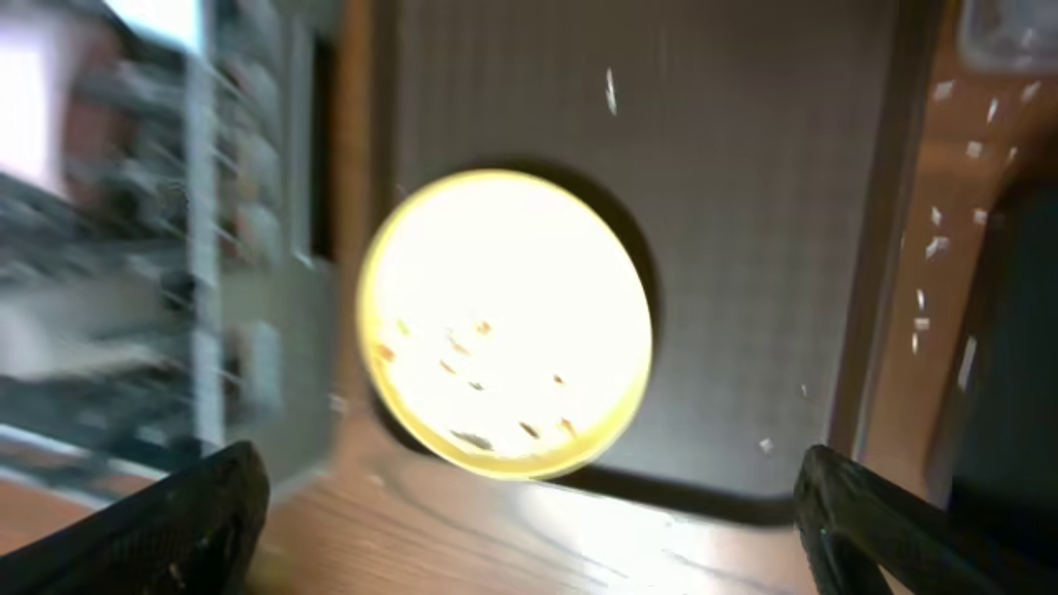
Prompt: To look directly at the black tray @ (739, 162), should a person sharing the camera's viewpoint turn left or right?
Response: Right

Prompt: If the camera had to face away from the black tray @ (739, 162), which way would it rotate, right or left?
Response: Left

